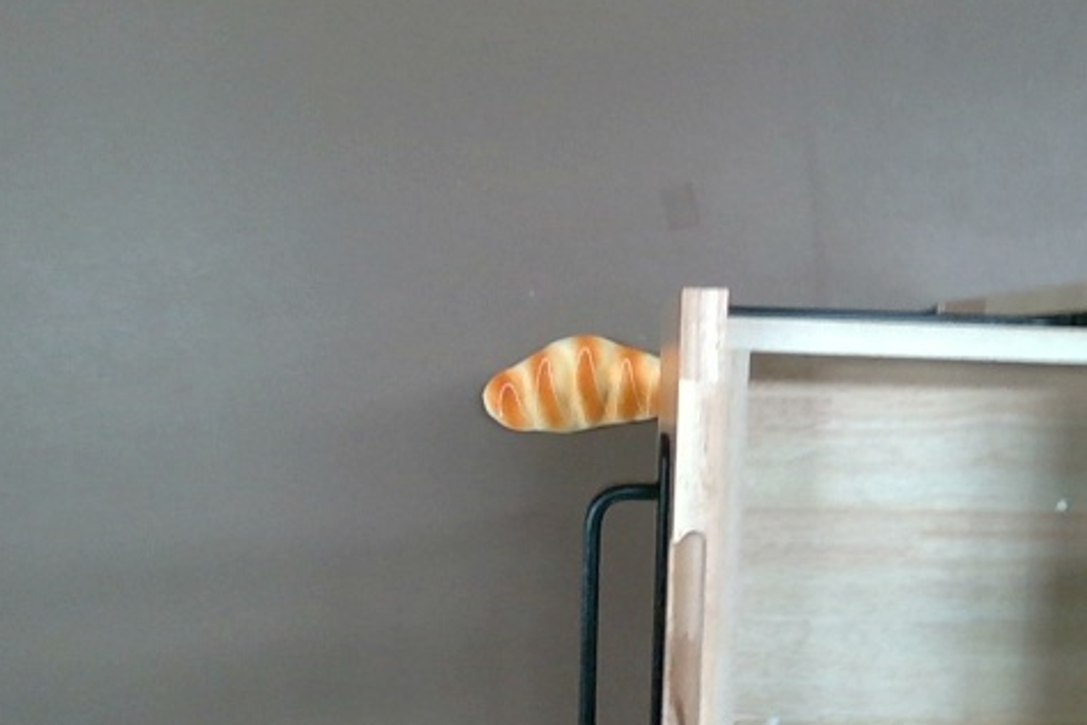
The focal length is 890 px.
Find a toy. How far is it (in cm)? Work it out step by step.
Pixel: (572, 388)
Opposite edges: (572, 338), (572, 432)
Size in the image = 432 - 338 = 94 px
True size ~ 6.3 cm
Distance from the camera = focal length * true size / size in the image = 890 * 6.3 / 94 = 59.6 cm
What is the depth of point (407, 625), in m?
0.635
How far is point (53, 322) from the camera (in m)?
0.611
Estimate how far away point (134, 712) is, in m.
0.634
